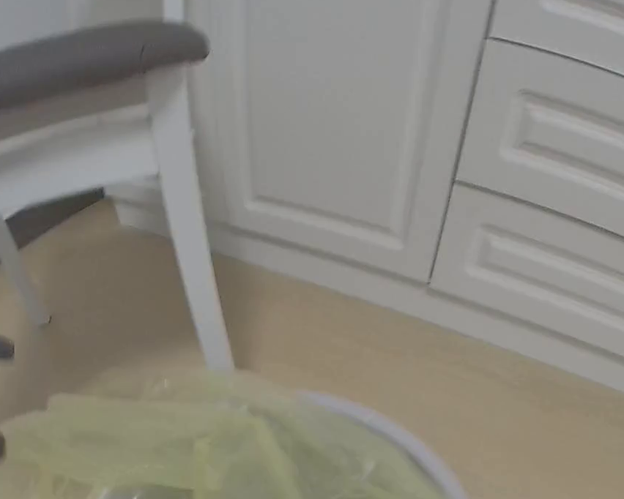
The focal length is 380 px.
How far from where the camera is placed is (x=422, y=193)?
0.533m

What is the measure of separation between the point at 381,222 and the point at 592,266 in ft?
1.035

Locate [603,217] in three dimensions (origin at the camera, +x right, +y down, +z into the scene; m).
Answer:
(0.360, -0.061, 0.404)

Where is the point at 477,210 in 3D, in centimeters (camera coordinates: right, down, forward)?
(22.3, -6.1, 50.1)

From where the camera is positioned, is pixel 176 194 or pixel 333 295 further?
pixel 333 295

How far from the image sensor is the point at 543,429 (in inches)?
17.32

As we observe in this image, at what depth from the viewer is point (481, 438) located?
17.20 inches

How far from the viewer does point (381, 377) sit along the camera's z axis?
54.1 cm

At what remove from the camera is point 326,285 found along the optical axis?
725 mm

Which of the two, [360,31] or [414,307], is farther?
[414,307]

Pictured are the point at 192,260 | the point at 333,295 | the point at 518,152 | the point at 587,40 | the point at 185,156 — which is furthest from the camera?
the point at 333,295

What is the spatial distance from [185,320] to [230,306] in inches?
3.29

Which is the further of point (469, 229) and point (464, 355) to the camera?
point (464, 355)

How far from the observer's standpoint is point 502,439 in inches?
17.03

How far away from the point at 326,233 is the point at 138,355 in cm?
37.0

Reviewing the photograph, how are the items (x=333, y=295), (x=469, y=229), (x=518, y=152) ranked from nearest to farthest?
(x=518, y=152) → (x=469, y=229) → (x=333, y=295)

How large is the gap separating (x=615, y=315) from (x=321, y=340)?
46.4cm

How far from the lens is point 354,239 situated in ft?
2.074

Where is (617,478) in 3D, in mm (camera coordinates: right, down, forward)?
(428, 298, 355)

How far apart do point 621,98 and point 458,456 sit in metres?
0.484

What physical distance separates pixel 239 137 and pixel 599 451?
75.2cm

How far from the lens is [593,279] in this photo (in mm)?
443

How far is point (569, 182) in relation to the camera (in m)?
0.414
